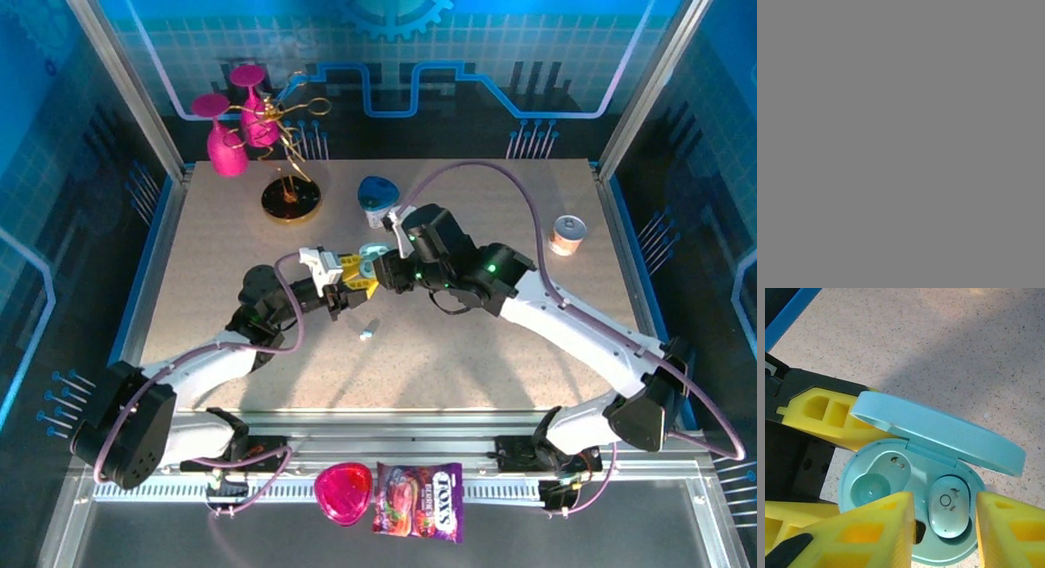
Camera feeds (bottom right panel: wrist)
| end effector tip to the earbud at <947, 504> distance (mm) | 9 |
